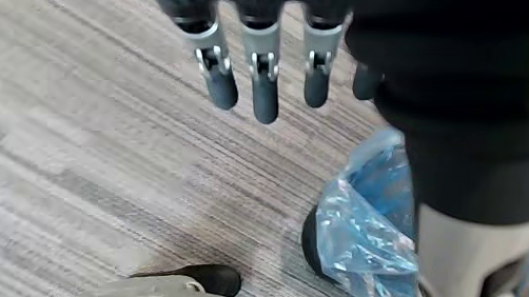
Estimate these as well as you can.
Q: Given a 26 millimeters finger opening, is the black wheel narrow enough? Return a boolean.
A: true
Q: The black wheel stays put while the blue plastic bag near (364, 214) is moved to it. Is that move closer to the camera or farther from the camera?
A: closer
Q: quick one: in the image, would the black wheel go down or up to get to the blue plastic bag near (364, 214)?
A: down
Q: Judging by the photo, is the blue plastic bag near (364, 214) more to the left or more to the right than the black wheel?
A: right
